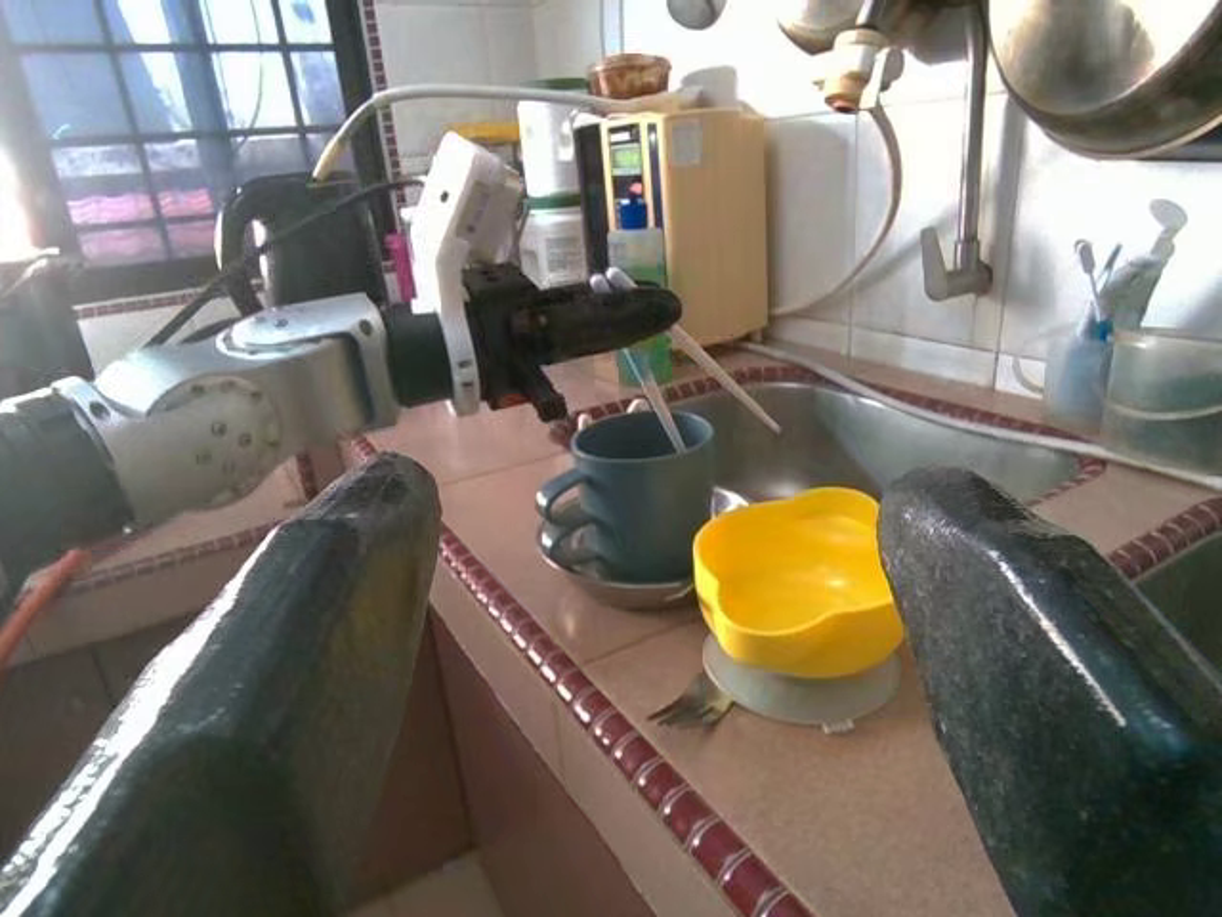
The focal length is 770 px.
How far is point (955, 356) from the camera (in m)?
0.805
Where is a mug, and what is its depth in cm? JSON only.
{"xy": [642, 505], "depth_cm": 43.2}
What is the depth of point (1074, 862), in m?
0.063
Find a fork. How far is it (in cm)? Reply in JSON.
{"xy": [701, 705], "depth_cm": 36.7}
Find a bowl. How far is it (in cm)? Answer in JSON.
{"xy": [791, 581], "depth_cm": 41.3}
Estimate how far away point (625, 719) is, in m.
0.367
